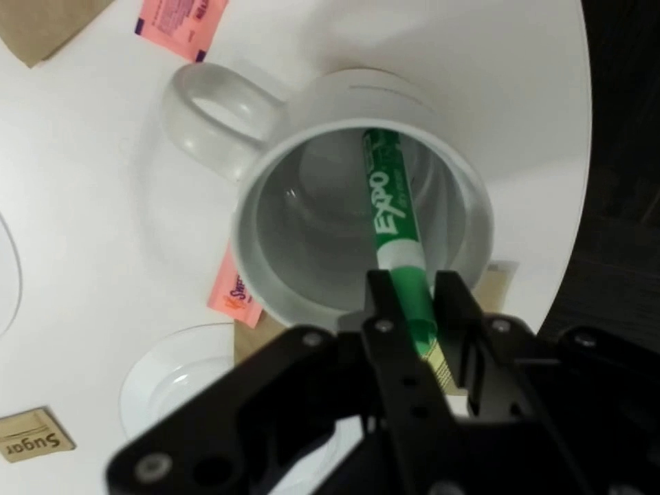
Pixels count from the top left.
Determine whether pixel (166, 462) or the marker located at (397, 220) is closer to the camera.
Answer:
Should be pixel (166, 462).
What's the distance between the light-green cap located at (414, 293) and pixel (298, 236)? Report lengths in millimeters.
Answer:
Around 84 millimeters, point to point.
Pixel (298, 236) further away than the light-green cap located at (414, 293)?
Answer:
Yes.
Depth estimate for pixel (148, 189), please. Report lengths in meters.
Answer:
Its depth is about 0.28 meters.
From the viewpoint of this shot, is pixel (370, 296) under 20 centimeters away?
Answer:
Yes.
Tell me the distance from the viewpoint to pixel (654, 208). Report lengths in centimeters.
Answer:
Maybe 108 centimeters.
